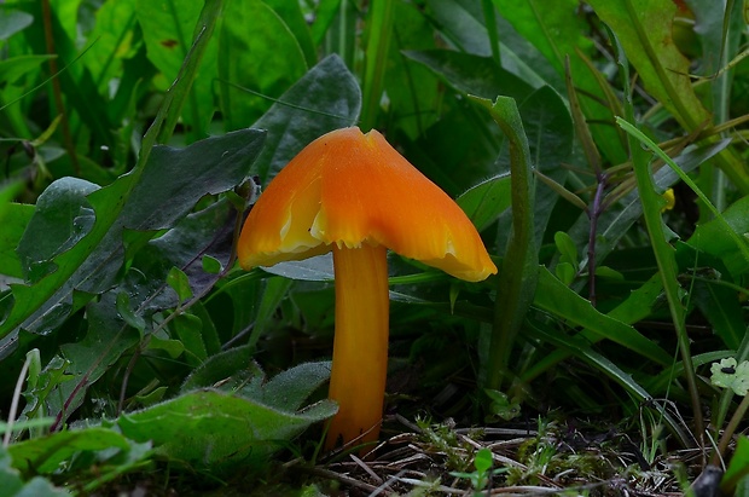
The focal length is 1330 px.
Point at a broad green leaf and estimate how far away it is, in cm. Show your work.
Location: (150, 300)
Edge pixels: (51, 409), (227, 206)
Apparent size = √((227 − 51)² + (409 − 206)²) = 269 px
True size ≈ 5.7 cm
Distance = focal length × true size / apparent size = 1330 × 5.7 / 269 = 28.2 cm
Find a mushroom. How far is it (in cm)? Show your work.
Location: (360, 236)
Edge pixels: (350, 127), (372, 439)
Apparent size = √((372 − 350)² + (439 − 127)²) = 313 px
True size ≈ 5.7 cm
Distance = focal length × true size / apparent size = 1330 × 5.7 / 313 = 24.2 cm
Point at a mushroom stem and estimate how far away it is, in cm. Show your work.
Location: (359, 344)
Edge pixels: (356, 440), (364, 244)
Apparent size = √((364 − 356)² + (440 − 244)²) = 196 px
True size ≈ 3.8 cm
Distance = focal length × true size / apparent size = 1330 × 3.8 / 196 = 25.8 cm
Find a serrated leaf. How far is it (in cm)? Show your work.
Location: (219, 428)
Edge pixels: (122, 431), (335, 411)
Apparent size = √((335 − 122)² + (431 − 411)²) = 214 px
True size ≈ 3.7 cm
Distance = focal length × true size / apparent size = 1330 × 3.7 / 214 = 23.0 cm
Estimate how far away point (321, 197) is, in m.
0.24
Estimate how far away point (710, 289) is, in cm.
28.6
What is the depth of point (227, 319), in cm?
31.8
